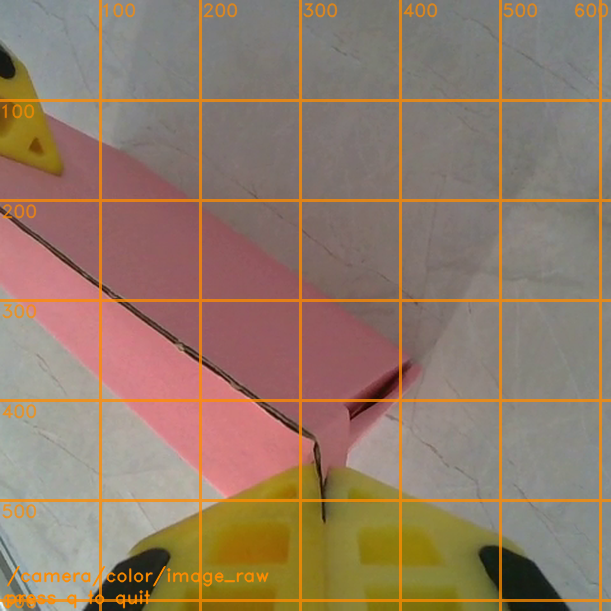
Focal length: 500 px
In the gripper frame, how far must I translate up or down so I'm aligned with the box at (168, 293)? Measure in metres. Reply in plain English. Relative to where the jaws point in the wrist view, the box at (168, 293) is 0.023m up.
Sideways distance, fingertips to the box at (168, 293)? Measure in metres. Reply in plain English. Taken left-right from the claw, the box at (168, 293) is located 0.036m left.
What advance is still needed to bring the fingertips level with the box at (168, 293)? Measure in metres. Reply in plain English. The gripper's remaining advance to be level with the box at (168, 293) is 0.040m.
